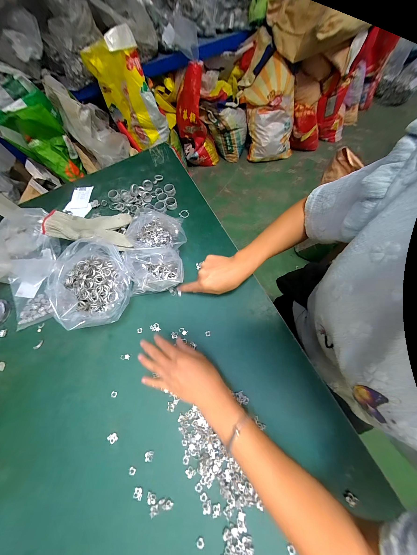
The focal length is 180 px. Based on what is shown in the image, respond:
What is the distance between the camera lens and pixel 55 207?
525mm

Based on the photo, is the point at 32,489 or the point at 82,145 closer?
the point at 32,489

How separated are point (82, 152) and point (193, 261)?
121.1 cm

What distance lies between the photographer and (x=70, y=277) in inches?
14.55

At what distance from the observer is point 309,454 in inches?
11.31

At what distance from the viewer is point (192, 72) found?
1124mm

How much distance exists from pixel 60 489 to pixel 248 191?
159.0 cm

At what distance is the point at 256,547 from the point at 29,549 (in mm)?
333

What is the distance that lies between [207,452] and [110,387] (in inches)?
7.96

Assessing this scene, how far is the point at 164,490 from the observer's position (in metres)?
0.288

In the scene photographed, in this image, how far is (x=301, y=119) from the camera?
131.7 centimetres

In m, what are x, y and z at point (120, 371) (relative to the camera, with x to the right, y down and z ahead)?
(-0.168, 0.180, 0.351)

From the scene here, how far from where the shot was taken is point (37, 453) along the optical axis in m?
0.311

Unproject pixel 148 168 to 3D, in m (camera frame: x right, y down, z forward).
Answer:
(-0.181, -0.329, 0.552)

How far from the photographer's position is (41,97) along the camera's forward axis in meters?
0.961

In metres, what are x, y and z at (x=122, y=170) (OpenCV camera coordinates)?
(-0.248, -0.309, 0.534)

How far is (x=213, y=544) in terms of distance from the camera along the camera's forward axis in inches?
10.35

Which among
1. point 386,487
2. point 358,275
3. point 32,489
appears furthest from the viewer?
point 32,489

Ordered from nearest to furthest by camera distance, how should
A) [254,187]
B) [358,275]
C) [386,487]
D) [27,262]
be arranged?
[358,275]
[386,487]
[27,262]
[254,187]

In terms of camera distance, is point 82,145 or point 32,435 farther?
point 82,145

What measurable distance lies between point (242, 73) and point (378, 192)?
1.729 metres

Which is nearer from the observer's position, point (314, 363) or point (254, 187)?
point (314, 363)

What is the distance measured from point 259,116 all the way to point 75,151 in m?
1.232
